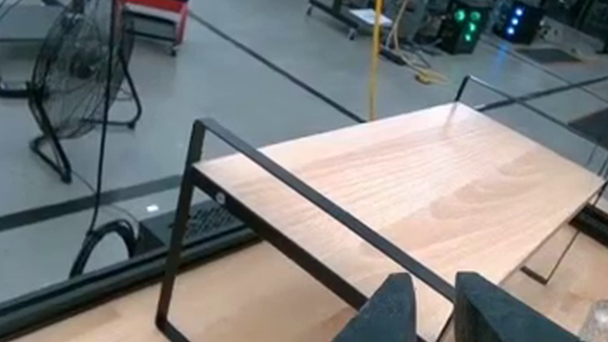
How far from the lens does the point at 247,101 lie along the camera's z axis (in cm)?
299.0

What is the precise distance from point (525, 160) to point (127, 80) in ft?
7.328

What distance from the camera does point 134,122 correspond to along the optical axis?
2.491 metres

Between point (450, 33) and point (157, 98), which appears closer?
point (157, 98)

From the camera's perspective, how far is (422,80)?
3.820 metres

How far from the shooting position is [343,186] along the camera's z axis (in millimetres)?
406

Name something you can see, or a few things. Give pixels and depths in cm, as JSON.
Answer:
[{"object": "shelf", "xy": [424, 195], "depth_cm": 42.5}]

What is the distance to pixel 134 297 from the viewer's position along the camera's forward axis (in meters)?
0.470

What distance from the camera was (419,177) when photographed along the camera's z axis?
45.0 centimetres

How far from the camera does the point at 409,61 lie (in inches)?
157.52

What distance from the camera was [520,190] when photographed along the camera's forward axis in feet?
1.584

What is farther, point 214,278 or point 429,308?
point 214,278

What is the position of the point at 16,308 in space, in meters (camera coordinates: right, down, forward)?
(-0.203, 0.099, 0.425)

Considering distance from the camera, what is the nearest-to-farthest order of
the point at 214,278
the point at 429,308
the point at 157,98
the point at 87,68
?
1. the point at 429,308
2. the point at 214,278
3. the point at 87,68
4. the point at 157,98

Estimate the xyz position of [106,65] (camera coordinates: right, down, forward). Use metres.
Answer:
(-0.722, -0.392, 2.216)

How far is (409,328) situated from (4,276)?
1.792m

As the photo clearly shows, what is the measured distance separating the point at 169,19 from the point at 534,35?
9.835 feet

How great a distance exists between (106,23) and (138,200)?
654 millimetres
